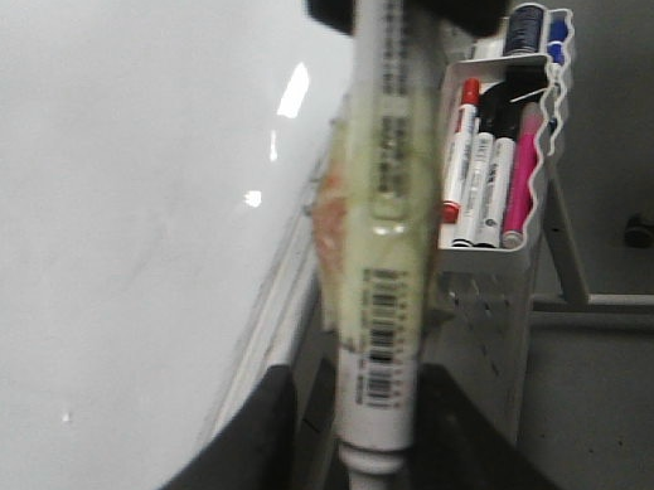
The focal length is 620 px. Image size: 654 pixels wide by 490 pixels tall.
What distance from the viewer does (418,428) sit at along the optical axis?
106mm

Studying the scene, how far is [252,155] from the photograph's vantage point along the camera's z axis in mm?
266

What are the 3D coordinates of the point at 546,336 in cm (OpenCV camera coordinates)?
(38.3, 16.0, 107.6)

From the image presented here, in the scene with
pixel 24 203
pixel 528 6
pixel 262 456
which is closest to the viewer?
pixel 262 456

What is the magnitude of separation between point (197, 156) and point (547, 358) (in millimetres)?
936

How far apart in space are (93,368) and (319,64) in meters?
0.176

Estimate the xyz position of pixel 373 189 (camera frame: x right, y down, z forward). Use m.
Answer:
(0.008, -0.010, 0.107)

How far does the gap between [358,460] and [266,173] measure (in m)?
0.169

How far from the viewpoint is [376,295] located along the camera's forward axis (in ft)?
0.358

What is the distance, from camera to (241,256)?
24.3 cm

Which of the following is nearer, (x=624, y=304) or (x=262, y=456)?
(x=262, y=456)

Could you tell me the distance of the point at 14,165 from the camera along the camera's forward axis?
22.5 cm

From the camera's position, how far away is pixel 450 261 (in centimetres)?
40.6

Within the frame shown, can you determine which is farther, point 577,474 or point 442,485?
point 577,474

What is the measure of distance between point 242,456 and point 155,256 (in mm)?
159

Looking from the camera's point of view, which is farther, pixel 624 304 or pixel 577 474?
pixel 624 304

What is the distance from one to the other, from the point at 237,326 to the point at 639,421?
912 millimetres

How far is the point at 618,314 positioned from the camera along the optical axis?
105.1 centimetres

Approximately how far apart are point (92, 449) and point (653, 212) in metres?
1.140

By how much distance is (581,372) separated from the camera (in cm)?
101.8

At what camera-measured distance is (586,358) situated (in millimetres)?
1028

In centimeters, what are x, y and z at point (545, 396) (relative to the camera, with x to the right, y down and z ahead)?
(36.0, 24.9, 102.0)

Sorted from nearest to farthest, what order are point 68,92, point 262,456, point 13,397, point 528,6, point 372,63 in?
point 262,456, point 372,63, point 13,397, point 68,92, point 528,6
